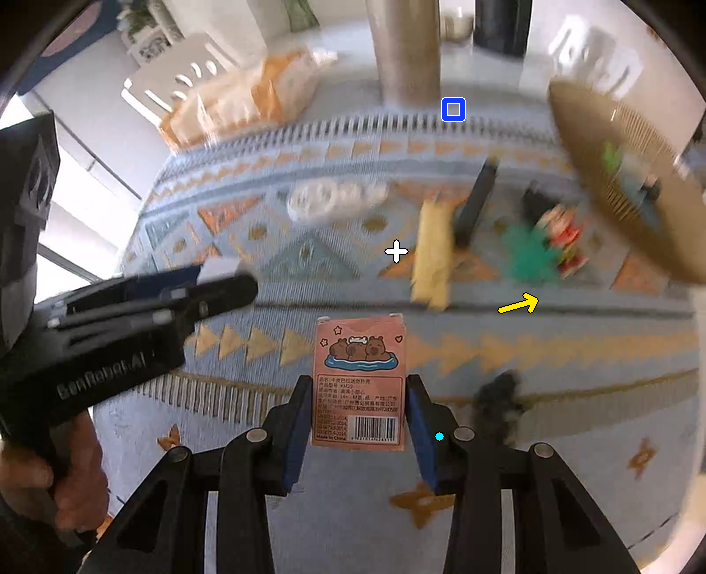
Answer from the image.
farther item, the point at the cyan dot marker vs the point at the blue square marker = the point at the blue square marker
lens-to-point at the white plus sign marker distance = 7.4 in
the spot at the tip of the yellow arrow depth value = 6.3 in
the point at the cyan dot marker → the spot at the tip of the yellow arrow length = 5.4 in
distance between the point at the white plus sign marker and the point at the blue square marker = 8.1 in
